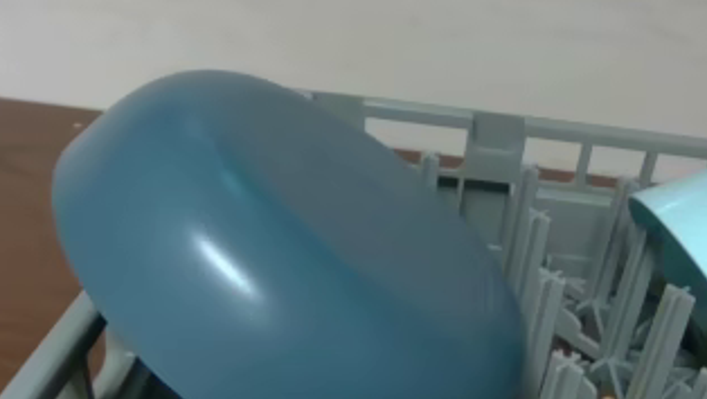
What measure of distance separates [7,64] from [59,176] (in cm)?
44.3

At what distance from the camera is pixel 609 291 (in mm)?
405

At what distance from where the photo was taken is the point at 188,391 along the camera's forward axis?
0.20 m

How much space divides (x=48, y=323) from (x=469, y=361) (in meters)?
0.25

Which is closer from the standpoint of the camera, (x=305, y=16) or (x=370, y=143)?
(x=370, y=143)

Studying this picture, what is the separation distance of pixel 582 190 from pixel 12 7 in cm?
46.3

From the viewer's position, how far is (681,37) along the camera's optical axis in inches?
20.85

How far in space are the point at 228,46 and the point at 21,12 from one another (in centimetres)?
16.6

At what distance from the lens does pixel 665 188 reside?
0.32 metres

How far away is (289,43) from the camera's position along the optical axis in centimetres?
57.9

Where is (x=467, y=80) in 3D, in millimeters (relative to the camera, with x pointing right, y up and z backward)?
(89, 92, -566)

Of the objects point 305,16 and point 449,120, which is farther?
point 305,16

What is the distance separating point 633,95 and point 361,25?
21.6 cm

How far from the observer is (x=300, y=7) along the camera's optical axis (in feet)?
1.85

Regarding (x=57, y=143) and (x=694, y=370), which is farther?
(x=57, y=143)

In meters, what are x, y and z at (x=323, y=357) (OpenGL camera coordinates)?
(-0.008, -0.045, -0.208)

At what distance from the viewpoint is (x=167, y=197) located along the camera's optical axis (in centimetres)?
21.8

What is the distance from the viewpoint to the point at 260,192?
22.7 cm

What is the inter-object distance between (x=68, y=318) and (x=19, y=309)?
0.617ft

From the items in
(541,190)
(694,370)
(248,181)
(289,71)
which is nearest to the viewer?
(248,181)

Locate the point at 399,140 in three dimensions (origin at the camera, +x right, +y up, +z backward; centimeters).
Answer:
(3.9, 4.7, -59.6)

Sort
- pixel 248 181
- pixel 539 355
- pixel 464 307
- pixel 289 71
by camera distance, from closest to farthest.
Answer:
pixel 248 181 → pixel 464 307 → pixel 539 355 → pixel 289 71

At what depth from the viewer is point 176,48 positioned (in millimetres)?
598
